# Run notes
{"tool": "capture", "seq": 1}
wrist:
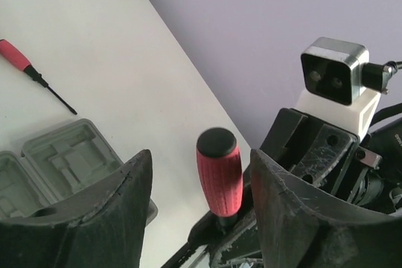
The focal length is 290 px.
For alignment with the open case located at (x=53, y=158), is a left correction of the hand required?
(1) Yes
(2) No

(1)

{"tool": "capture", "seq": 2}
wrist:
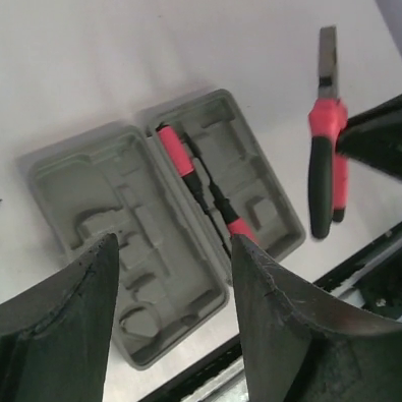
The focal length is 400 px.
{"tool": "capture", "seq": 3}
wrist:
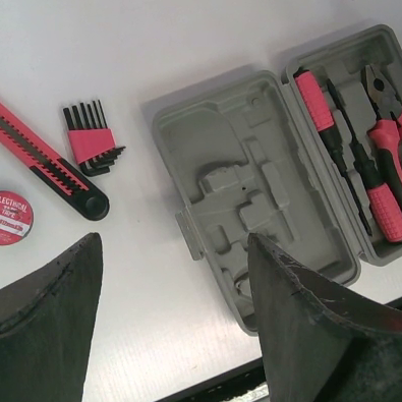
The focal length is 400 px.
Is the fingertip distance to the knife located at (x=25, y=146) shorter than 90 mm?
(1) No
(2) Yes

(1)

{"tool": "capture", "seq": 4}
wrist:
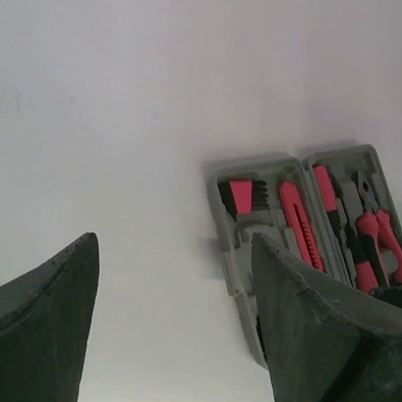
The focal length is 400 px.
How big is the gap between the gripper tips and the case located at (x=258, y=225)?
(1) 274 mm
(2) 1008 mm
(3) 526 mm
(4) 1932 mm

(1)

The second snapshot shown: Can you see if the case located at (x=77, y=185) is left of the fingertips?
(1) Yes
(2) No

(1)

